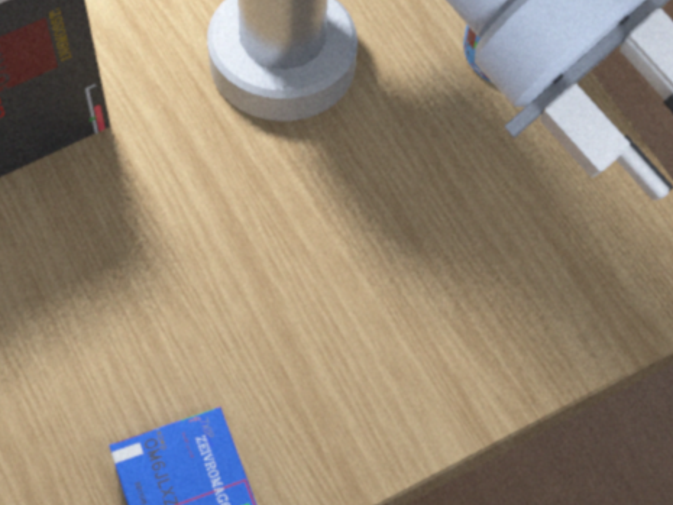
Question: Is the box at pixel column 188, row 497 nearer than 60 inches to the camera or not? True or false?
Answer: True.

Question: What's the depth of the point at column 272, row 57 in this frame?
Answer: 36.0 inches.

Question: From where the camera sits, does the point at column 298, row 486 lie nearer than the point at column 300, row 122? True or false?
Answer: True.

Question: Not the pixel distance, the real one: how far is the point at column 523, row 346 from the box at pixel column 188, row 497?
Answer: 9.4 inches.

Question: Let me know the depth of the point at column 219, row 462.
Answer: 31.2 inches.

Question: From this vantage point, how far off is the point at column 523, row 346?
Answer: 34.1 inches.

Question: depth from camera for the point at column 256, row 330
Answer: 34.1 inches.

